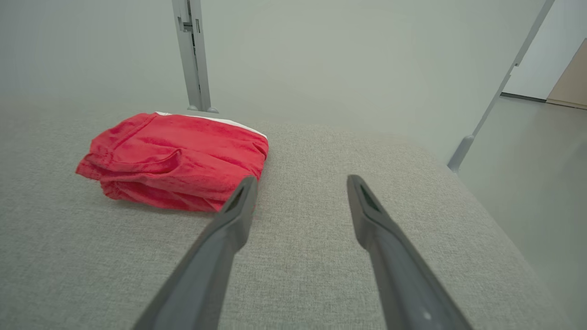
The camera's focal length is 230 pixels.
which farther point (362, 72) vs point (101, 284):
point (362, 72)
3D dist point (364, 15) to point (198, 83):
54 cm
camera range to point (545, 181):
140 cm
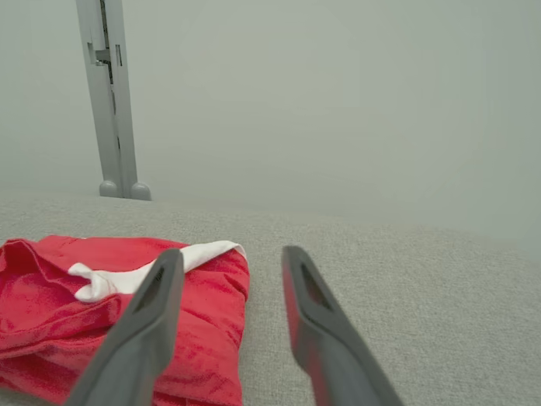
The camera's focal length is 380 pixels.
which farther point (24, 400) vs point (43, 182):
point (43, 182)
3D dist point (43, 182) to point (123, 223):
52 cm
camera range to point (391, 119):
73 cm
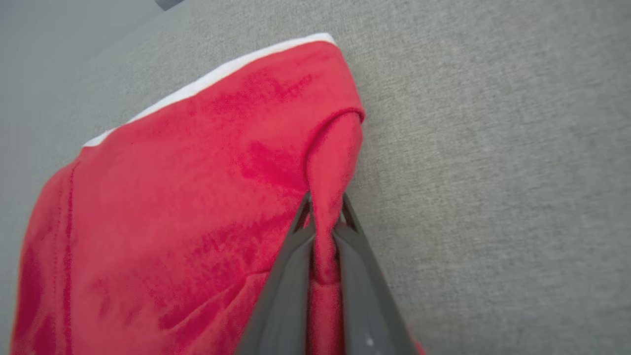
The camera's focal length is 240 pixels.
which farther point (576, 92) vs point (147, 142):
point (147, 142)
3D dist point (535, 76) to point (81, 206):
27 cm
camera range to point (456, 175):
10 cm
